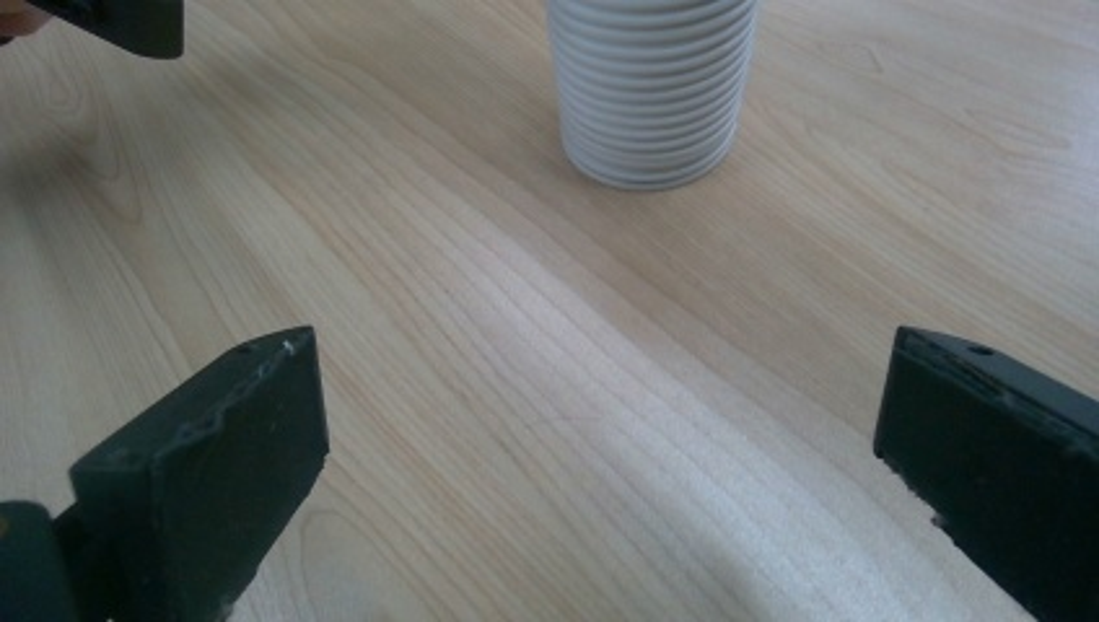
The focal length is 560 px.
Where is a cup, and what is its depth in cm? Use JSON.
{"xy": [651, 55], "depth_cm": 17.3}
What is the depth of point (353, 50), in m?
0.304
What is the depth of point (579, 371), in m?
0.186
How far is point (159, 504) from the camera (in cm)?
5.5
